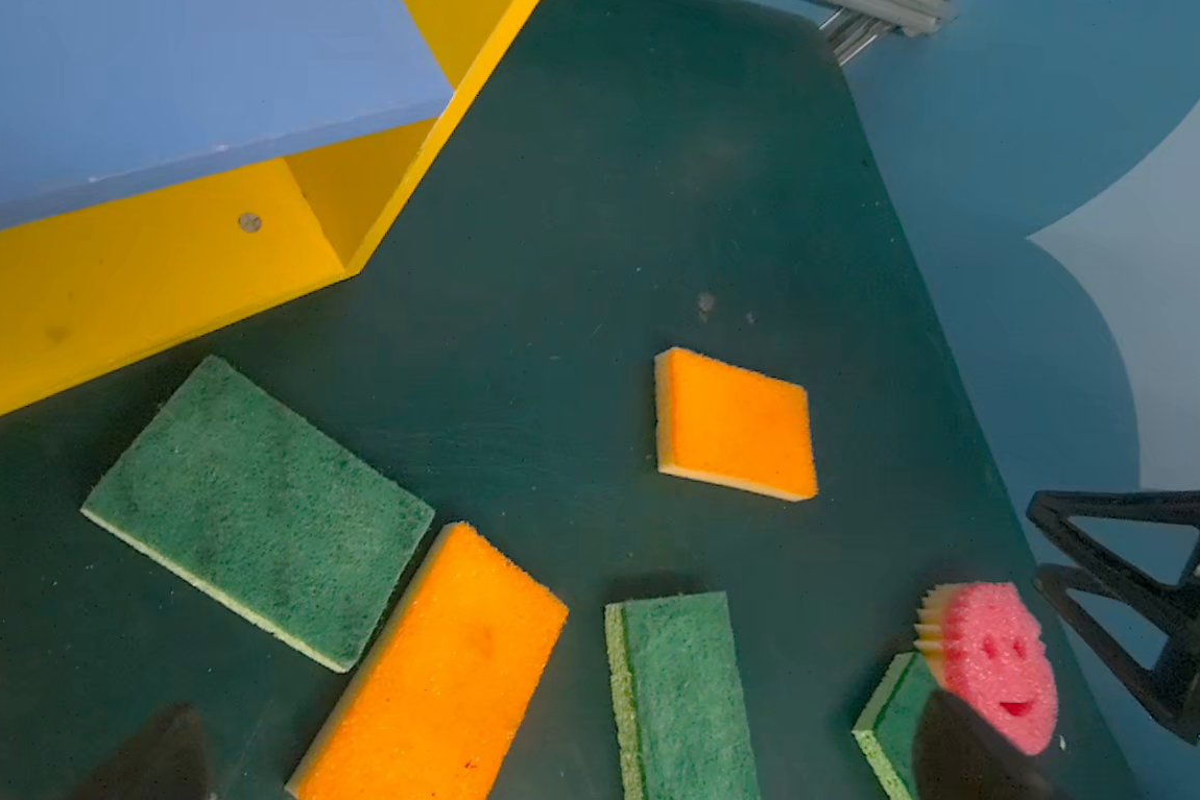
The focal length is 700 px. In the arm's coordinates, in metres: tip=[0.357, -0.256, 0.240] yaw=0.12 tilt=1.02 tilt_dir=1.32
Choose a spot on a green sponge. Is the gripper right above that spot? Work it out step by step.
Green sponge: pixel (237, 494)
Spot straight below the gripper: (245, 712)
Error right in the picture ≈ -0.020 m
Error up in the picture ≈ 0.072 m
Picture right, in the arm's axes = (cos(yaw), sin(yaw)) = (cos(0.12), sin(0.12)) = (0.993, 0.120)
Picture up, in the arm's axes = (-sin(yaw), cos(yaw)) = (-0.120, 0.993)
Move = error right * picture right + error up * picture up = -0.020 * (0.993, 0.120) + 0.072 * (-0.120, 0.993) = (-0.028, 0.069) m
Target = tip + move = (0.357, -0.256) + (-0.028, 0.069) = (0.329, -0.187) m
Length of the move = sqrt((-0.028)^2 + 0.069^2) = 0.074 m
Lined up (within 0.02 m)? 0.074 >= 0.02, so no
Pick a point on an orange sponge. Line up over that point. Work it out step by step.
Orange sponge: pixel (398, 772)
Spot straight below the gripper: (245, 712)
Error right in the picture ≈ 0.056 m
Error up in the picture ≈ -0.020 m
Picture right, in the arm's axes = (cos(yaw), sin(yaw)) = (cos(0.12), sin(0.12)) = (0.993, 0.120)
Picture up, in the arm's axes = (-sin(yaw), cos(yaw)) = (-0.120, 0.993)
Move = error right * picture right + error up * picture up = 0.056 * (0.993, 0.120) + (-0.020) * (-0.120, 0.993) = (0.058, -0.013) m
Target = tip + move = (0.357, -0.256) + (0.058, -0.013) = (0.415, -0.269) m
Length of the move = sqrt(0.058^2 + (-0.013)^2) = 0.059 m
Lined up already (within 0.02 m)? 0.059 >= 0.02, so no
